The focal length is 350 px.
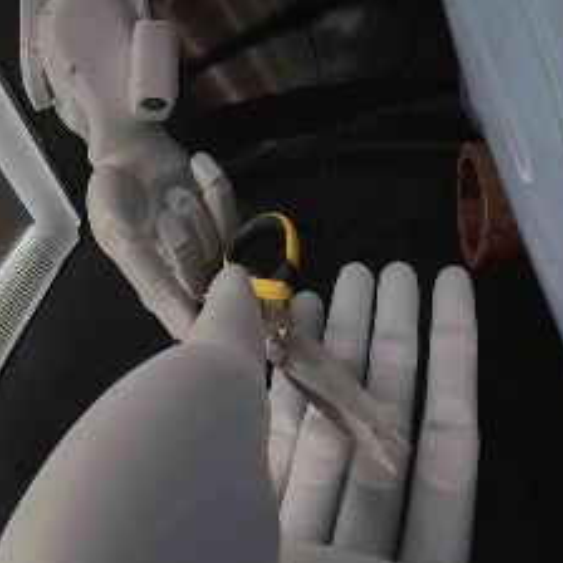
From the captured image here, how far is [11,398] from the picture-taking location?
92.3 centimetres

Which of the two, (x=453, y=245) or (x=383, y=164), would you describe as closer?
(x=453, y=245)

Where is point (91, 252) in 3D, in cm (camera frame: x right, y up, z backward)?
(-82.1, 12.7, -134.7)

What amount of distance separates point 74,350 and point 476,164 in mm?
1142

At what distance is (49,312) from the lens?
117.5 cm

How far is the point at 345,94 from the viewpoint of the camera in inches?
47.53

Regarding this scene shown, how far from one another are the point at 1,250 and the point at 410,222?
1480mm

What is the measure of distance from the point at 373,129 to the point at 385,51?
222mm

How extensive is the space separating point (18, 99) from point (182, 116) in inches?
28.71

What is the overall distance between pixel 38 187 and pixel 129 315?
781 mm

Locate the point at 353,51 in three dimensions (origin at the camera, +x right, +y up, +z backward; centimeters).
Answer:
(26.7, 63.3, -111.2)

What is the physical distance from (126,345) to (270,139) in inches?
32.66

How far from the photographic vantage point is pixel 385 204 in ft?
3.146

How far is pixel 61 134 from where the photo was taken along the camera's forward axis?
4.126ft

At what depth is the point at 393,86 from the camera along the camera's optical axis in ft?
3.807

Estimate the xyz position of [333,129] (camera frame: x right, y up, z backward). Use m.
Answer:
(0.202, 0.454, -1.262)

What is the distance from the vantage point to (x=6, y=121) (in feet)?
3.578

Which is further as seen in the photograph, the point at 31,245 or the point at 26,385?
the point at 31,245

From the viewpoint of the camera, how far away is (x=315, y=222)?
996mm

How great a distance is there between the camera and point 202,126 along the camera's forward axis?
130.0 centimetres
